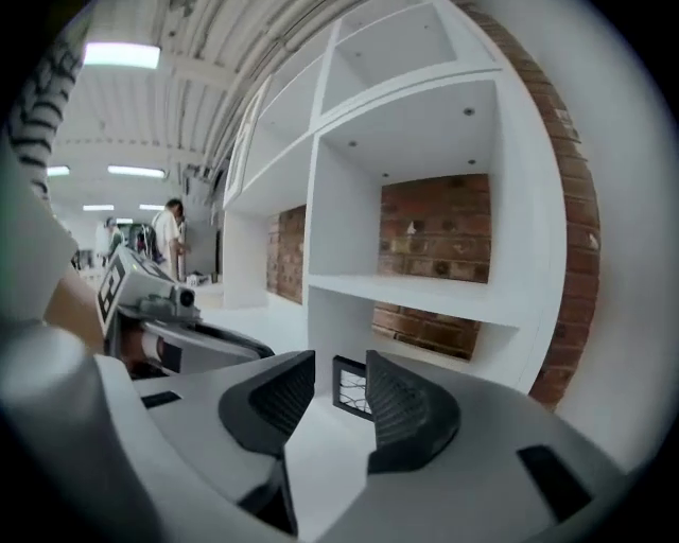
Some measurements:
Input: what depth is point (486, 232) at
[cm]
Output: 30.8
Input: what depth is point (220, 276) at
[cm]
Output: 152.2
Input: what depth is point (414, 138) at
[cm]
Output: 20.2
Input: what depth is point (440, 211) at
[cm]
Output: 37.8
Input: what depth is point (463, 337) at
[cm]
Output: 34.6
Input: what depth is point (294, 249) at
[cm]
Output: 82.4
